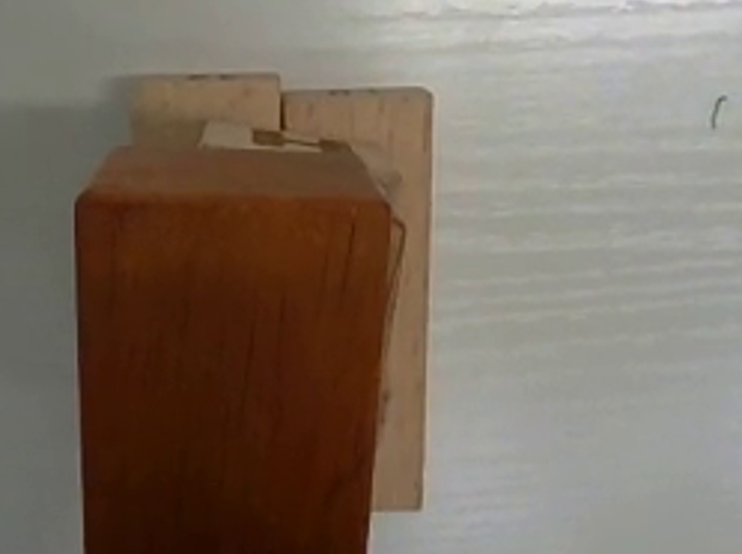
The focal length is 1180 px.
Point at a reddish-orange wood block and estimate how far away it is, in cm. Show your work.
Position in the image: (233, 269)
Endpoints: (82, 436), (374, 443)
Size in pixels = sqrt((374 - 82)^2 + (443 - 436)^2) = 292 px
Real size: about 2.9 cm
Distance from the camera = focal length * real size / size in pixels = 1180 * 2.9 / 292 = 11.7 cm
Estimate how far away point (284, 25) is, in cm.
19.9
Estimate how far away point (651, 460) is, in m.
0.227
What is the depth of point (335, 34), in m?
0.200
